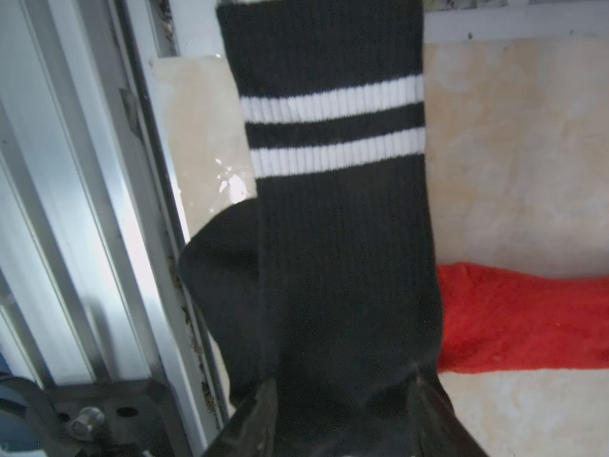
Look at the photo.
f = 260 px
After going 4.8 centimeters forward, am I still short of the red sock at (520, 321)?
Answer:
no
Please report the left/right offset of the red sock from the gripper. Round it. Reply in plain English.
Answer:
Approximately 8 centimeters to the right.
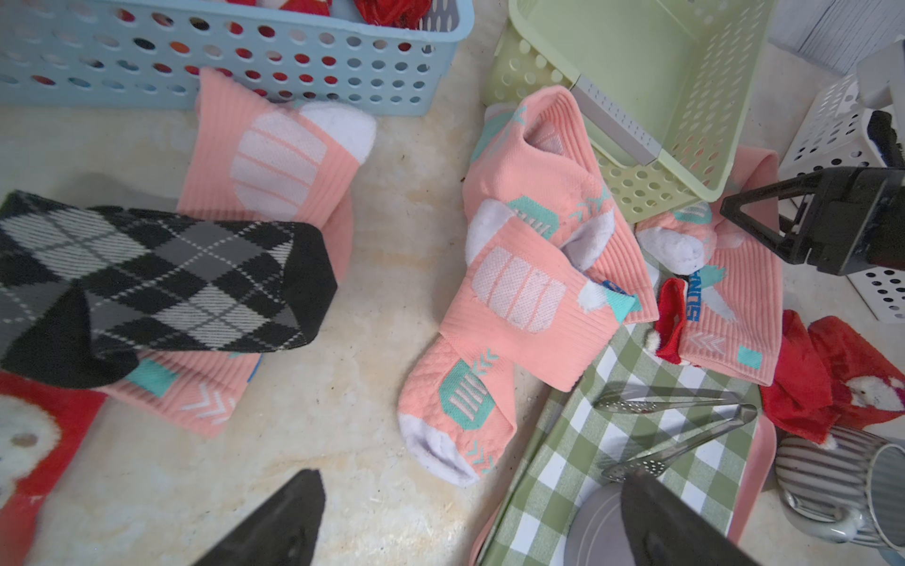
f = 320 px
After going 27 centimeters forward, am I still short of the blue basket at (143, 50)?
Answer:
no
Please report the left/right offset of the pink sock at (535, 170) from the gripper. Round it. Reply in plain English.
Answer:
Approximately 5 centimeters to the right.
